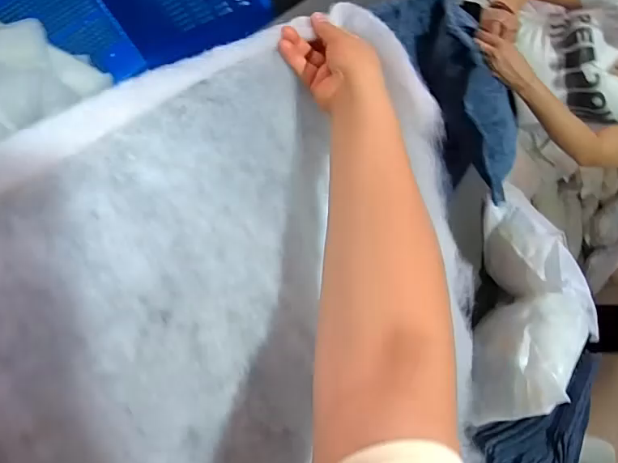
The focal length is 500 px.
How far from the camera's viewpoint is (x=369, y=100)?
0.421m

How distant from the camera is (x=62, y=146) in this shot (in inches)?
11.07

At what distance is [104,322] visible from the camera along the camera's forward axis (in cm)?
28.1

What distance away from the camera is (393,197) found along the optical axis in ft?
1.217

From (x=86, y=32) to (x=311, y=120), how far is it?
1.030 meters

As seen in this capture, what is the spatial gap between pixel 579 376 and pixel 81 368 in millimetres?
1280

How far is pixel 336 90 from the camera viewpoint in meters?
0.439

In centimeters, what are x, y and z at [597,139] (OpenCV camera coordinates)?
(66.1, -23.5, 96.7)

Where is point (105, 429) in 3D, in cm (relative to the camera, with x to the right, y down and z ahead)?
(-12.0, 11.8, 26.2)

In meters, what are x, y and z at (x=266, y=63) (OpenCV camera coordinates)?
(-0.032, -0.161, 0.458)

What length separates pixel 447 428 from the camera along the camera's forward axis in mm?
288

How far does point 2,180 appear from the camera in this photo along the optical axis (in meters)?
0.252

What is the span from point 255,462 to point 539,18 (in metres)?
1.191

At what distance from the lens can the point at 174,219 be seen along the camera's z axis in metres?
0.337

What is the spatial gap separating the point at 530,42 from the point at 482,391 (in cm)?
79.6

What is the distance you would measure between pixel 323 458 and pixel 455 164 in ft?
2.804

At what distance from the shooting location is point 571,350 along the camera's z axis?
0.934m
